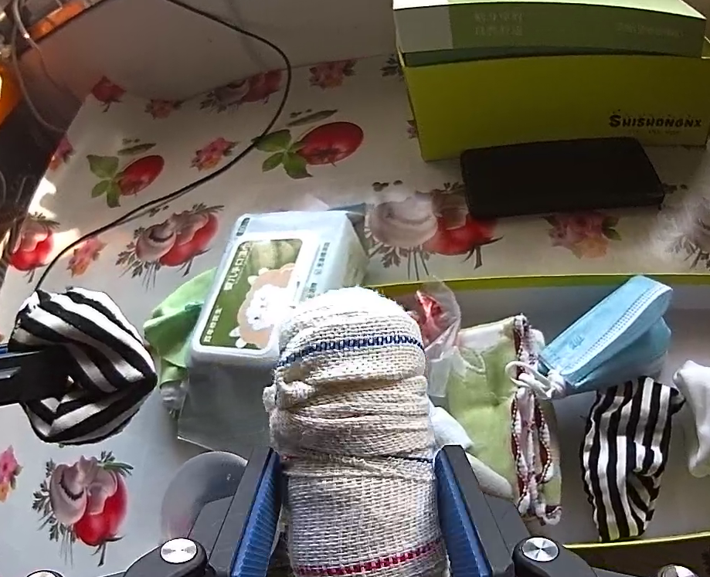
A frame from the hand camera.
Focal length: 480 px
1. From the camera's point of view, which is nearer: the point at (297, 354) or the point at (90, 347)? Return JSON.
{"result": "point at (297, 354)"}
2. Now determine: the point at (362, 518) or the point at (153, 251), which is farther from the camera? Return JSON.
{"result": "point at (153, 251)"}
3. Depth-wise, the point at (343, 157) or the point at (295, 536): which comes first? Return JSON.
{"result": "point at (295, 536)"}
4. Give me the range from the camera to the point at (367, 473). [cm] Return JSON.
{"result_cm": 9.9}
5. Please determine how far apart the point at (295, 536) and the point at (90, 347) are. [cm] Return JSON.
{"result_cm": 10.6}
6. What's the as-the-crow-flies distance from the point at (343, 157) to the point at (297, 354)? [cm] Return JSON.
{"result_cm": 35.4}
